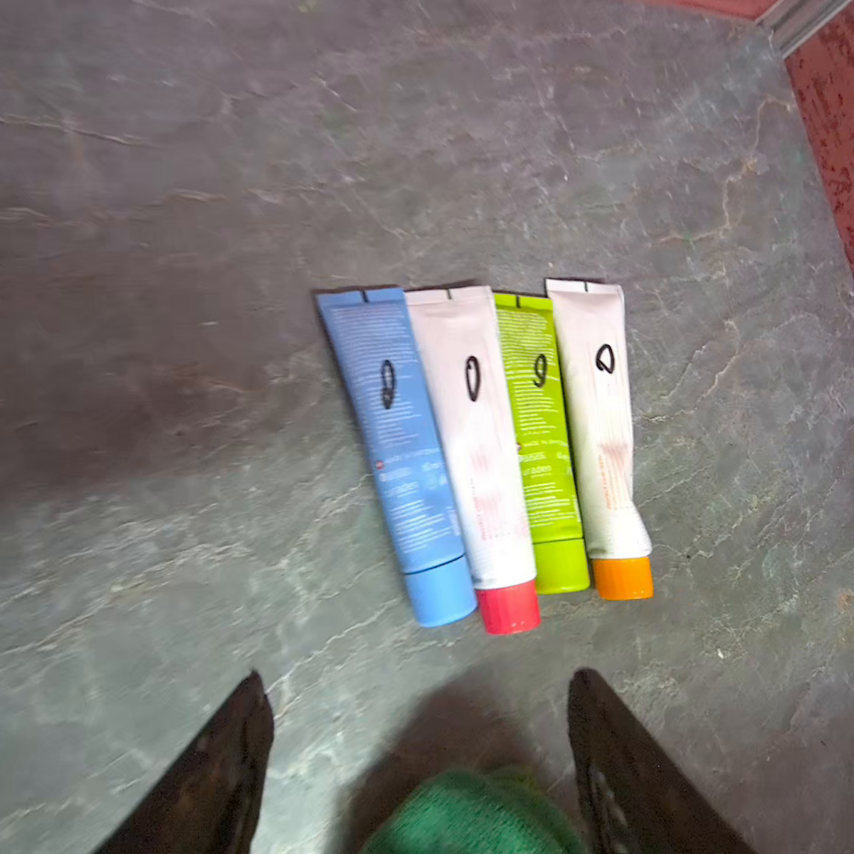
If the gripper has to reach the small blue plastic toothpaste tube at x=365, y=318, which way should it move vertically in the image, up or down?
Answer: Up.
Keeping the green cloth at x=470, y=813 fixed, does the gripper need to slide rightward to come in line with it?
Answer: Yes.
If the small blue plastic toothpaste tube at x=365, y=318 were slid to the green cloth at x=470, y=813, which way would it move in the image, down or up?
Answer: Down.
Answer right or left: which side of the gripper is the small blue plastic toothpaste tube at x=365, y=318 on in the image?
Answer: Left.
